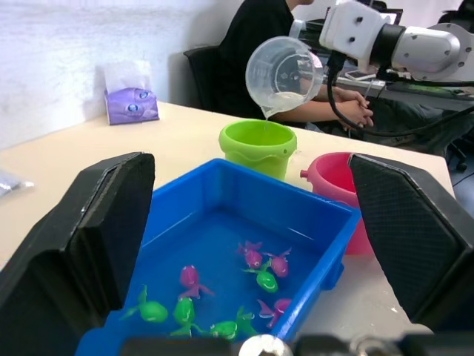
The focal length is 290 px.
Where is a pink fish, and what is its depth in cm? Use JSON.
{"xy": [189, 277], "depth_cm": 27.4}
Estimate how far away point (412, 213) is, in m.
0.066
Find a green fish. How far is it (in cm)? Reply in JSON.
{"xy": [153, 311], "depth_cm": 24.0}
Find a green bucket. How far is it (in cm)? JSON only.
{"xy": [241, 144], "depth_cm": 38.2}
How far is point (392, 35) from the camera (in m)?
0.298
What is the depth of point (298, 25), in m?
0.325
